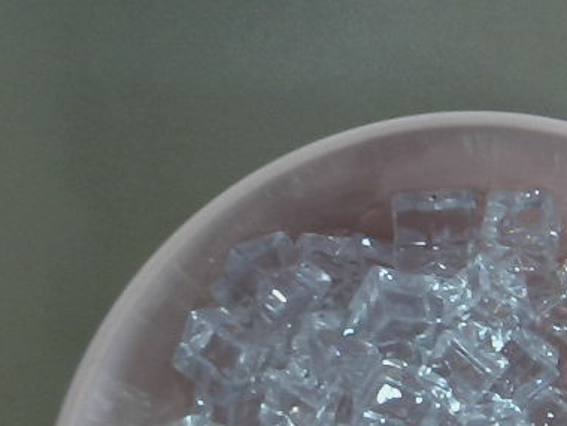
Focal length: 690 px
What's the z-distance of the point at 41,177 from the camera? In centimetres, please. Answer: 26 cm
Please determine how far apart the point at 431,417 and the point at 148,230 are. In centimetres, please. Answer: 12 cm
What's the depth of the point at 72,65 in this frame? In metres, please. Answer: 0.26 m
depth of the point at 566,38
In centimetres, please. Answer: 27 cm
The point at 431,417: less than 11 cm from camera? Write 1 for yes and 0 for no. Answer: 0
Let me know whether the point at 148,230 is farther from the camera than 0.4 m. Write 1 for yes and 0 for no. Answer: 0
